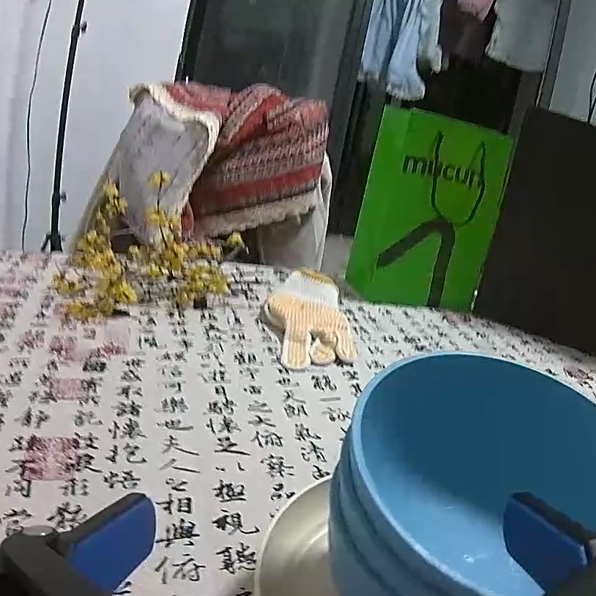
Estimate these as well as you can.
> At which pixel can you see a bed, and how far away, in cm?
no bed in view
> Give the pixel coordinates of a knitted glove.
(309, 319)
> Would a 30 centimetres slot accommodate the green bag at (426, 208) widthwise?
yep
> Give the pixel coordinates of a cream plate.
(296, 571)
> Give the pixel coordinates of the stacked blue bowls.
(489, 491)
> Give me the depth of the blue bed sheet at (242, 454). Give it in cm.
no blue bed sheet visible
